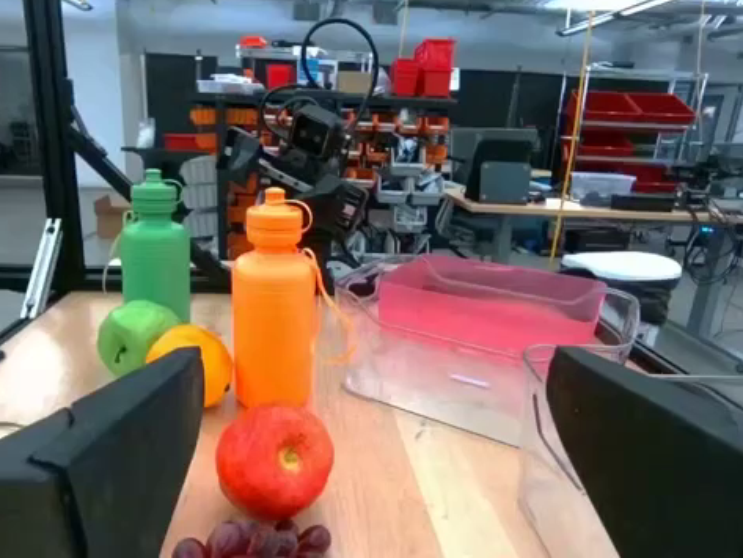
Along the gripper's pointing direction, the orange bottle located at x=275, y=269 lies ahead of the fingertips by 11 inches.
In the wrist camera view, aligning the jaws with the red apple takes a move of 2 inches left and 6 inches down.
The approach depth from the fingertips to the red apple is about 6 inches.
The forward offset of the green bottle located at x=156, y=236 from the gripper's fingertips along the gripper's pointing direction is 15 inches.
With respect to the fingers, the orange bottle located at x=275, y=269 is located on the left.
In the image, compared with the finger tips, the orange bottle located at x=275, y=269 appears higher.
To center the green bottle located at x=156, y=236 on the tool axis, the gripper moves 7 inches left and 3 inches down.
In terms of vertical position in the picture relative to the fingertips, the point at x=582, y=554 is further down.
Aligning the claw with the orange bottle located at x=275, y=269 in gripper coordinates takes 2 inches left and 3 inches down.
